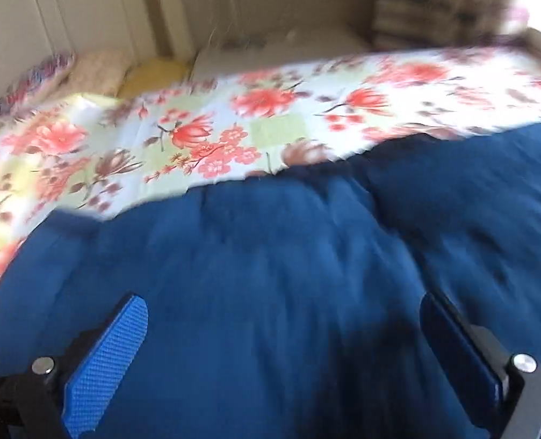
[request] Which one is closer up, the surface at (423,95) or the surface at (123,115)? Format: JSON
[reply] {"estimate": "surface at (423,95)"}
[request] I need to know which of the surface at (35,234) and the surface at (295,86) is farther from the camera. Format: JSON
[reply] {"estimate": "surface at (295,86)"}
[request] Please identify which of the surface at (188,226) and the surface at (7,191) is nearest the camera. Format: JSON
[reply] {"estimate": "surface at (188,226)"}
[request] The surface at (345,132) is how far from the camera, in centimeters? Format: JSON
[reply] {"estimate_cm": 30.8}
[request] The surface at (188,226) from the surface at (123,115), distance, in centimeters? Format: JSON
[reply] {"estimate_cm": 31.8}
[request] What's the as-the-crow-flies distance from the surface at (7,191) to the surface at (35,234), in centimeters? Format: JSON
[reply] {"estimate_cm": 18.1}
